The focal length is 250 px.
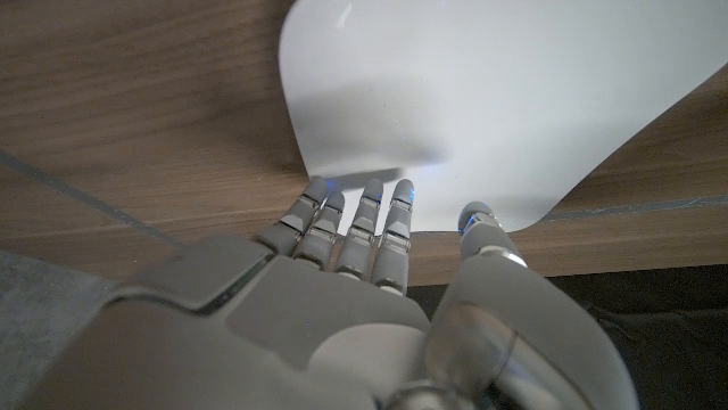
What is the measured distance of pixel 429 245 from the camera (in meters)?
0.35

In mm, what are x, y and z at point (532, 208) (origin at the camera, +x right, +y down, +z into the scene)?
(165, -5, 254)

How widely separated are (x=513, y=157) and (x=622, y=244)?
32.2 centimetres

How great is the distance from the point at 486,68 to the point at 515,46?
0.01 metres

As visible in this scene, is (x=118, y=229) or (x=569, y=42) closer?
(x=569, y=42)

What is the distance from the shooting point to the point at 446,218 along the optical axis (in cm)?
26.7

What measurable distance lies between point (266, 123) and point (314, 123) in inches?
1.35

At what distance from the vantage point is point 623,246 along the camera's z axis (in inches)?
14.74

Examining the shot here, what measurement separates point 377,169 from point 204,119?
121 mm

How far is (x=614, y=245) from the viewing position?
0.37 m

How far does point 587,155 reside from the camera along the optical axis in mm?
193

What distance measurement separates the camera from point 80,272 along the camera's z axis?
40.4 centimetres

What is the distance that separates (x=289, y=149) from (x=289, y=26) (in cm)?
8.5

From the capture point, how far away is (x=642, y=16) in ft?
0.38

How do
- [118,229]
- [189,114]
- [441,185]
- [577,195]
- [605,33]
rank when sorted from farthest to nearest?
[118,229]
[577,195]
[441,185]
[189,114]
[605,33]

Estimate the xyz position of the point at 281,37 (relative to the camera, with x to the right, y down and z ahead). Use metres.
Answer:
(-0.041, -0.077, 0.119)

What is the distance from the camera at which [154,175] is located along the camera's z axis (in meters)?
0.21

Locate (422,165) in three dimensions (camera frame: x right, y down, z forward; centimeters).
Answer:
(4.2, -3.5, 19.7)

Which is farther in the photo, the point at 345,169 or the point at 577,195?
the point at 577,195

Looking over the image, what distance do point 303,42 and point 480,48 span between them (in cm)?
8.7

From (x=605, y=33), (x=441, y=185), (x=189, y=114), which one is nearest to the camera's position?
(x=605, y=33)

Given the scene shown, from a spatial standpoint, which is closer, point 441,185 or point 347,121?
point 347,121

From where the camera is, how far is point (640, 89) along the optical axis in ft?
0.49
